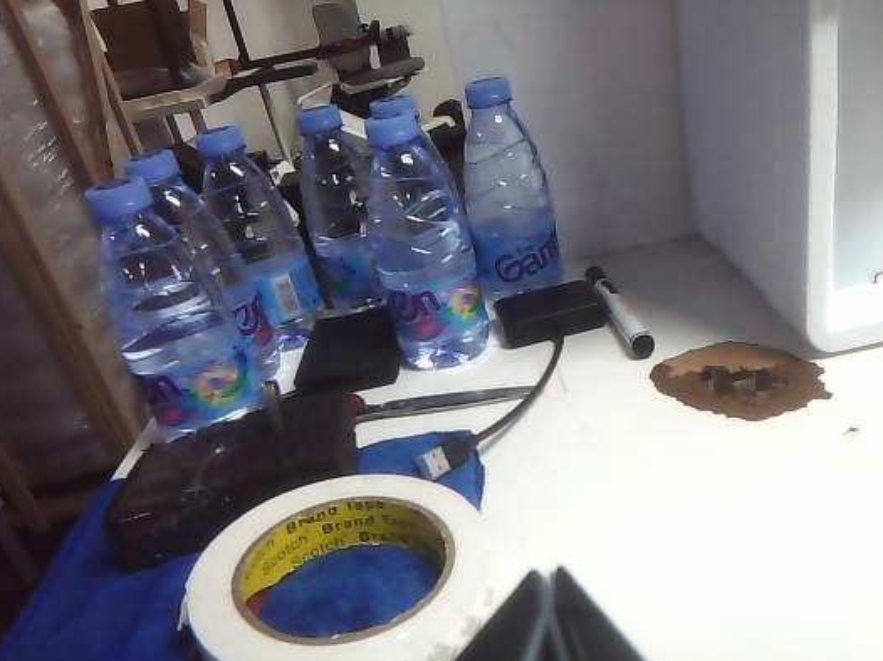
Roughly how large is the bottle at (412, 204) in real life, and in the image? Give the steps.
True size ≈ 16.3 cm
Edge pixels: (395, 118), (446, 364)
Size in pixels = sqrt((446 - 395)^2 + (364 - 118)^2) = 251 px
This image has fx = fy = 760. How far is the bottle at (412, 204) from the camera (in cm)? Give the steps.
Depth = focal length * true size / size in pixels = 760 * 16.3 / 251 = 49.4 cm
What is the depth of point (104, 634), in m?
0.33
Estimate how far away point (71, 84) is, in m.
1.55
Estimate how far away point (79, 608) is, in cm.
35.7
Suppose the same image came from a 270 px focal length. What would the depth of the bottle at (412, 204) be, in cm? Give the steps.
Depth = focal length * true size / size in pixels = 270 * 16.3 / 251 = 17.5 cm
